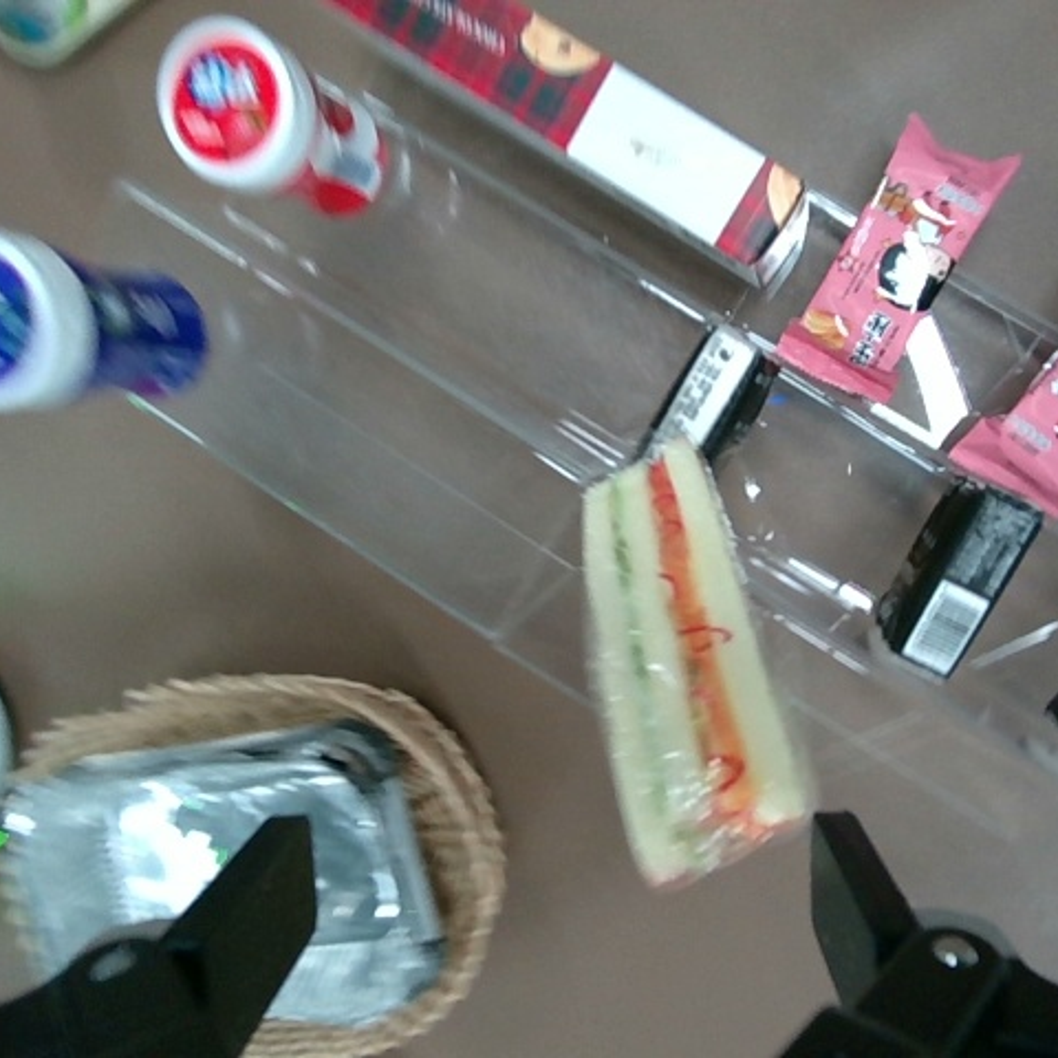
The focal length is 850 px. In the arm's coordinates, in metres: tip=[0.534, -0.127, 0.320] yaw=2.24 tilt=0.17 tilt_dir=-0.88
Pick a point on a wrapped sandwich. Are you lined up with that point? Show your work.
Wrapped sandwich: pixel (686, 662)
Where the gripper would land: (659, 651)
Offset right in the image ~ 0.010 m
Offset up in the image ~ -0.002 m
Image right, in the arm's axes = (cos(yaw), sin(yaw)) = (cos(2.24), sin(2.24)) = (-0.620, 0.784)
Image up, in the arm's axes = (-sin(yaw), cos(yaw)) = (-0.784, -0.620)
Move = offset right * image right + offset up * image up = 0.010 * (-0.620, 0.784) + (-0.002) * (-0.784, -0.620) = (-0.005, 0.009) m
New position = tip + move = (0.534, -0.127) + (-0.005, 0.009) = (0.529, -0.118) m
Length of the move = sqrt((-0.005)**2 + 0.009**2) = 0.010 m
Lined up (within 0.02 m)? 0.010 < 0.02, so yes
